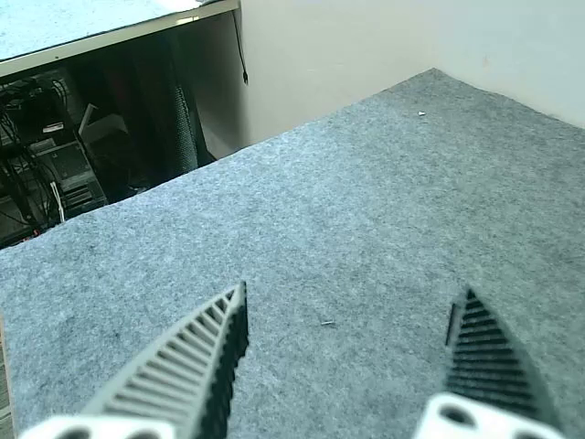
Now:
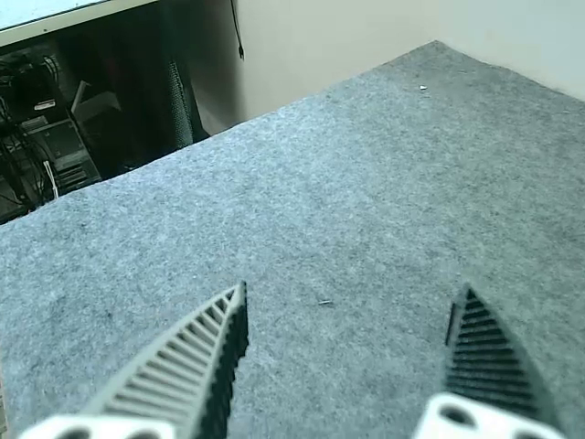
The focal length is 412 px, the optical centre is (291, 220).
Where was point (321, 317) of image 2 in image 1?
[323, 338]
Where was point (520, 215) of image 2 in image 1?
[517, 237]
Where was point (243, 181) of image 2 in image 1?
[247, 204]
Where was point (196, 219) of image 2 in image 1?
[201, 241]
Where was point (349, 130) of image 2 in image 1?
[350, 154]
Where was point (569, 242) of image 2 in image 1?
[566, 264]
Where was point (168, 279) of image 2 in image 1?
[174, 300]
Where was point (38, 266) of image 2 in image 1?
[48, 287]
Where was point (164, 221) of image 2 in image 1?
[171, 243]
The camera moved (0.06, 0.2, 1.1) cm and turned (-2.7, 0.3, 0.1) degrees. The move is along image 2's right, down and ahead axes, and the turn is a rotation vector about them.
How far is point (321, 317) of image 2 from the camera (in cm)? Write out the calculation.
In image 1: (323, 338)
Lens distortion: small
Without the rotation = (323, 338) rotated by (2.7, -0.3, -0.1) degrees = (321, 317)
Disparity in x = 321 - 321 = 0 px, too small to triangulate
Estimated depth: about 29.4 cm
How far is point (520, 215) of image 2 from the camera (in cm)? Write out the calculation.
In image 1: (517, 237)
Lens distortion: small
Without the rotation = (517, 237) rotated by (2.7, -0.3, -0.1) degrees = (514, 217)
Disparity in x = 514 - 520 = -6 px, too small to triangulate
Estimated depth: about 34.2 cm
